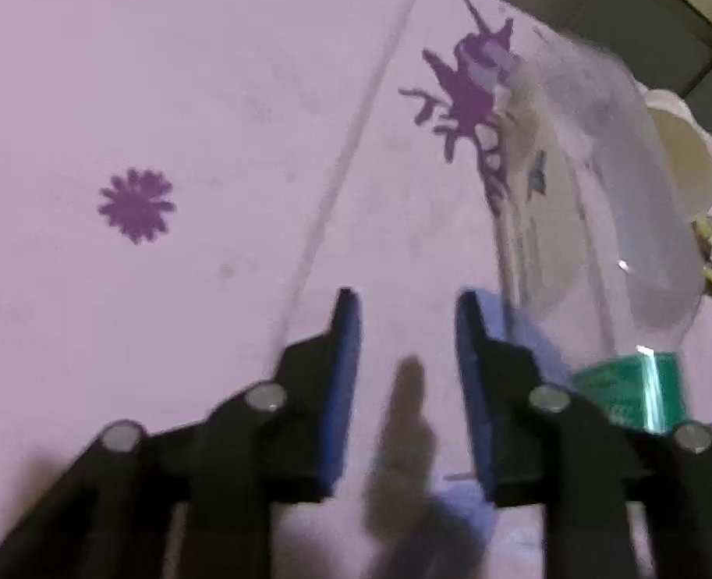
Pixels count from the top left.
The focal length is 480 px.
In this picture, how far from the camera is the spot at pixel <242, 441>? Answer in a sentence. The spot at pixel <242, 441> has a depth from the camera of 75 millimeters.
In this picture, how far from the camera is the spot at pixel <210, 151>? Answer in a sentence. The spot at pixel <210, 151> has a depth from the camera of 159 millimeters.
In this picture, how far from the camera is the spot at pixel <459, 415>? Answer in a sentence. The spot at pixel <459, 415> has a depth from the camera of 153 millimeters.
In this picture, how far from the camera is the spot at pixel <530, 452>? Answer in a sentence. The spot at pixel <530, 452> has a depth from the camera of 75 millimeters.
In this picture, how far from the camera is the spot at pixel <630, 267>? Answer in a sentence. The spot at pixel <630, 267> has a depth from the camera of 137 millimeters.
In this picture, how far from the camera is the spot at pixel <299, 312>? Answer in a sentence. The spot at pixel <299, 312> has a depth from the camera of 148 millimeters.
